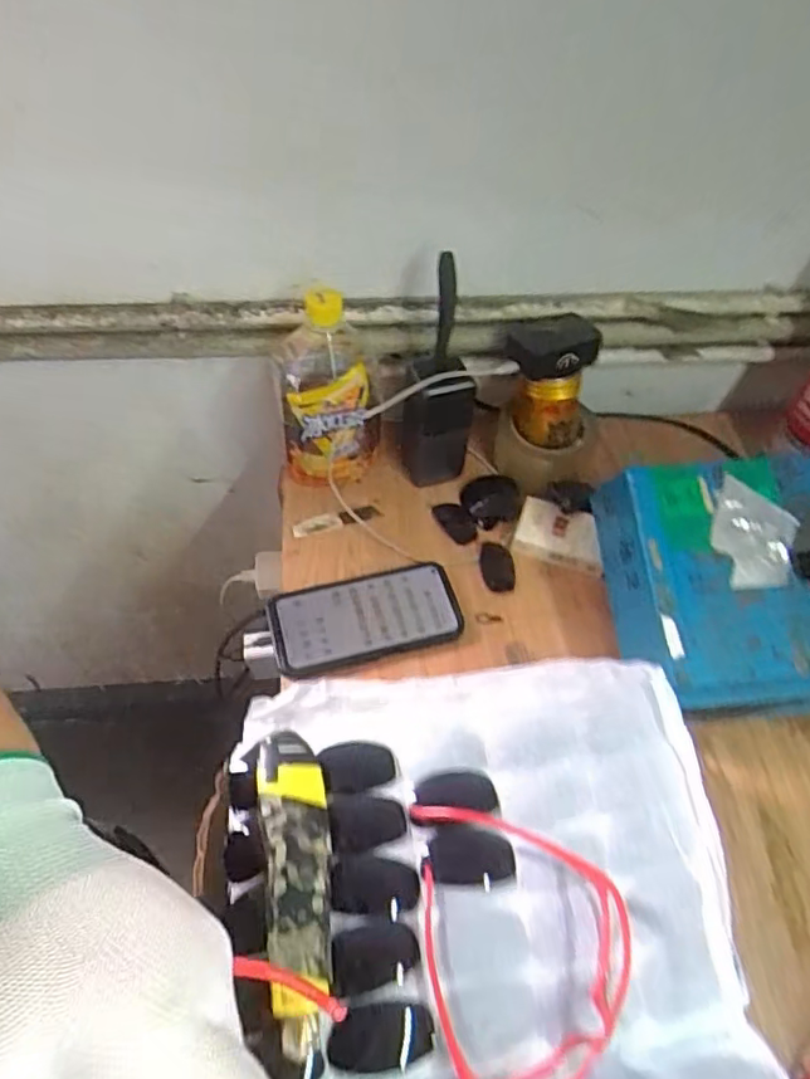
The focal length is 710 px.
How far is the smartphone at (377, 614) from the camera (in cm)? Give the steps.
Edges: (272, 642), (456, 598)
Real span across the line of sight: about 16.6 cm
Apparent span = sqrt((456 - 272)^2 + (642 - 598)^2) = 189 px
Depth = focal length * real span / apparent span = 710 * 16.6 / 189 = 62.4 cm
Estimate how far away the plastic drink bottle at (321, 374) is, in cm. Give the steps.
Edges: (323, 287), (339, 481)
Real span across the line of sight: about 18.1 cm
Apparent span = sqrt((339 - 323)^2 + (481 - 287)^2) = 195 px
Depth = focal length * real span / apparent span = 710 * 18.1 / 195 = 65.9 cm
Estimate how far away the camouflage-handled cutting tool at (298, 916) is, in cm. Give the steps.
Edges: (286, 731), (307, 1057)
Real span across the line of sight: about 18.2 cm
Apparent span = sqrt((307 - 286)^2 + (1057 - 731)^2) = 327 px
Depth = focal length * real span / apparent span = 710 * 18.2 / 327 = 39.5 cm
